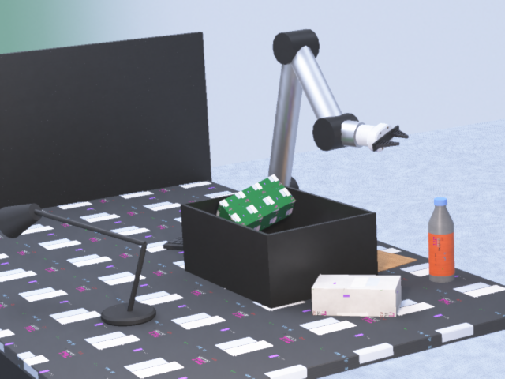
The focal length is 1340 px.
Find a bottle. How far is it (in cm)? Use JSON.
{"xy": [441, 243], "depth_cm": 311.5}
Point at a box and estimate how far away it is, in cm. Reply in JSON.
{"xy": [258, 204], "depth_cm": 326.1}
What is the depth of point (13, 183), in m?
4.018
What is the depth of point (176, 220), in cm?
384.5
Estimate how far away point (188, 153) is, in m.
4.291
